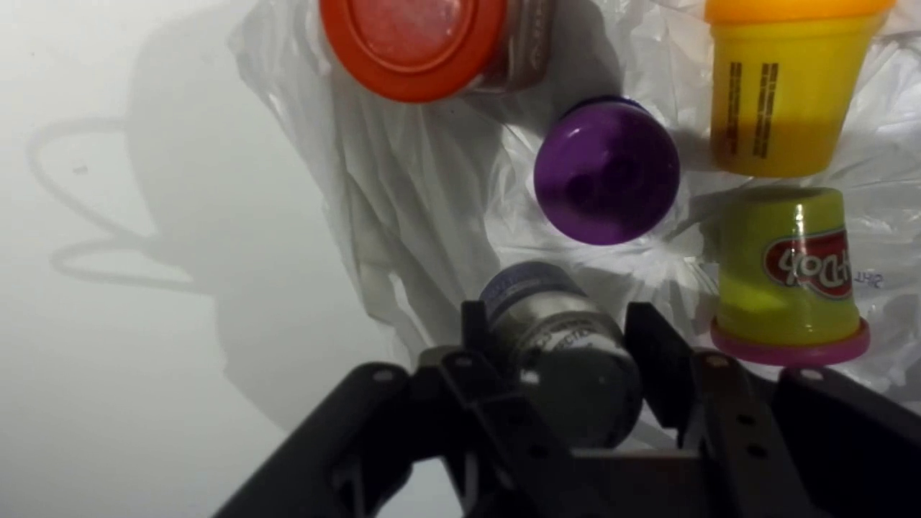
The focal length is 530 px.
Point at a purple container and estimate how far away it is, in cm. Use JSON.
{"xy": [606, 173], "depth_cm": 16.7}
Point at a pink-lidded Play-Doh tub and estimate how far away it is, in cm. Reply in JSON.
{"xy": [791, 277], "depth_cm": 18.3}
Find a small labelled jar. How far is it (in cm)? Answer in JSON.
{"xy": [565, 352], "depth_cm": 13.6}
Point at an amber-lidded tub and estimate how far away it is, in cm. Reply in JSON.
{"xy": [791, 93], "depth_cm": 15.9}
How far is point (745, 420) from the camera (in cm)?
9.6
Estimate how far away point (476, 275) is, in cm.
25.1
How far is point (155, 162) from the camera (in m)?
0.28
